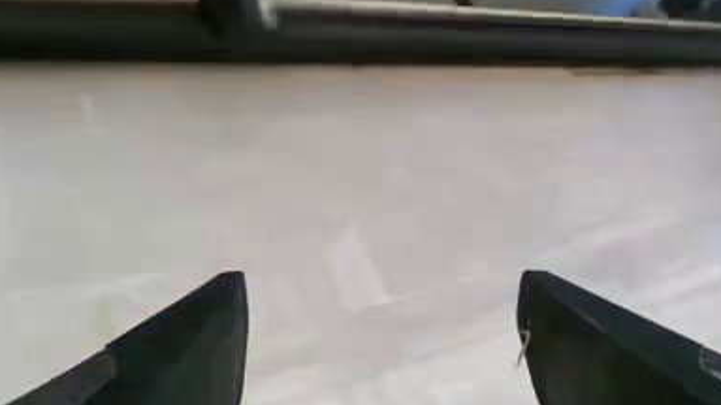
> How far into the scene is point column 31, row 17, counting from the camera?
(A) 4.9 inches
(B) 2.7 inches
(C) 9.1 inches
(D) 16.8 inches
C
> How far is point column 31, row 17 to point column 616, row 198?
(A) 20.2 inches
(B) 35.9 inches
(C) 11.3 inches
C
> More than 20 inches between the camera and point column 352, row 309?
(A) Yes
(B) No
B
